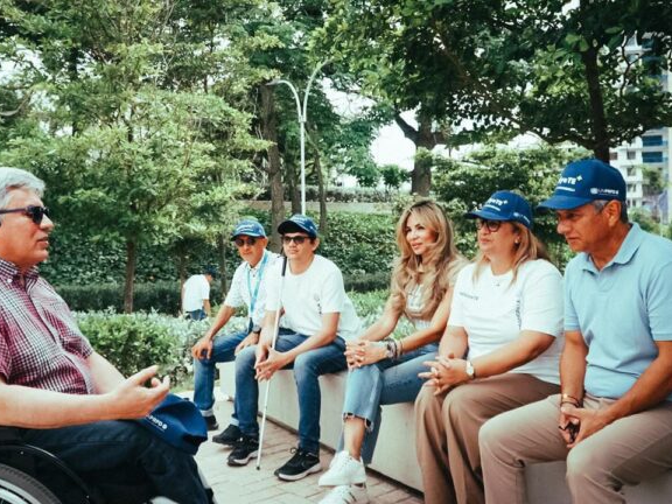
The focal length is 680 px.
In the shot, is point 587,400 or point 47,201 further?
point 47,201

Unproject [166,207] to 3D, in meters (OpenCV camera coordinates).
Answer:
(-2.56, -0.68, 10.17)

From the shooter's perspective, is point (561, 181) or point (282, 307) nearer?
point (561, 181)

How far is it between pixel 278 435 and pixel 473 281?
2.55 meters

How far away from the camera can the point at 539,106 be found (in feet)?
22.8

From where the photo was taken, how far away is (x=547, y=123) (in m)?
6.93

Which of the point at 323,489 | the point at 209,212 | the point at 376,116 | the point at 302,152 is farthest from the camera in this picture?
the point at 376,116

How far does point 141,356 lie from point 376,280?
654 inches

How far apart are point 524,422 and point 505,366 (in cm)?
35

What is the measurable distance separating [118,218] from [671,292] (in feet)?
27.9

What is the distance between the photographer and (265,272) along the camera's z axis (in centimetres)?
549

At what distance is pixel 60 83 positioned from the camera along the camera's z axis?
9722 millimetres

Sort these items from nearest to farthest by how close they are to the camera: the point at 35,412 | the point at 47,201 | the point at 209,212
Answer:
the point at 35,412
the point at 47,201
the point at 209,212

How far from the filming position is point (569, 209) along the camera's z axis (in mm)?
2940

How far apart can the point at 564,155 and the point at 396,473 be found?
11460 mm

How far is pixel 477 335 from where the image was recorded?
3.61 metres

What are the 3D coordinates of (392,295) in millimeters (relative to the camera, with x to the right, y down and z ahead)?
(365, 284, 4440)

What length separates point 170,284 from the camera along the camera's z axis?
745 inches

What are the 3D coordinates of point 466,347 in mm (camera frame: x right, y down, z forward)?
(706, 518, 3744)

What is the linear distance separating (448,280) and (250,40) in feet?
34.2

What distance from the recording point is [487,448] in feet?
9.99

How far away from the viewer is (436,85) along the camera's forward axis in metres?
6.39
